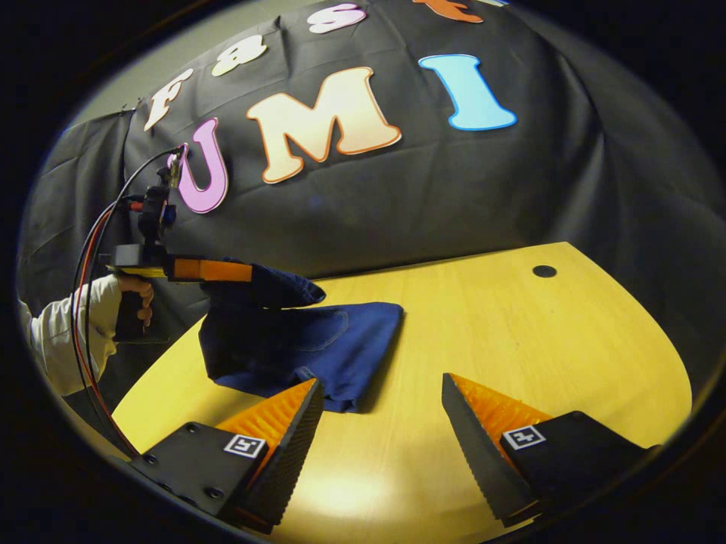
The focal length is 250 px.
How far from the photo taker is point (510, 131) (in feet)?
1.26

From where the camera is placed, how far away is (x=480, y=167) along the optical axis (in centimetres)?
45.2

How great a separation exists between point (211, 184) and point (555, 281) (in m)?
0.94

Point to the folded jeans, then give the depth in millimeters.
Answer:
[319, 344], 382 millimeters

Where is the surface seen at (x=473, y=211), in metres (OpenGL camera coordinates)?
(0.257, 0.162, -0.510)

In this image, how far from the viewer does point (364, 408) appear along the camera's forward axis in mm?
262

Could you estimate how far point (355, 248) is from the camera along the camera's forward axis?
2.083 ft

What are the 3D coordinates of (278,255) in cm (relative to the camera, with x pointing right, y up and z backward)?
(-25.6, 5.9, -70.1)

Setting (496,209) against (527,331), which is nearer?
(527,331)

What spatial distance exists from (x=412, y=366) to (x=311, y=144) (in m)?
0.59

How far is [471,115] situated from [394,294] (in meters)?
0.51

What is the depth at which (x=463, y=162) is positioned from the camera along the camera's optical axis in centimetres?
45.9

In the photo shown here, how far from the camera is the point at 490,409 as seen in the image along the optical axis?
86mm

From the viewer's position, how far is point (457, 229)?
54.4cm

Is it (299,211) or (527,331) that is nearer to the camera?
(527,331)

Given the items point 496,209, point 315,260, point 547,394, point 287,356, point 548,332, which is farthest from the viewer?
point 315,260

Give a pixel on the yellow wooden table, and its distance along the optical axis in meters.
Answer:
(538, 347), 0.245 meters

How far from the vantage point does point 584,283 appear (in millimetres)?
303

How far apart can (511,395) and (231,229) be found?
0.82 m
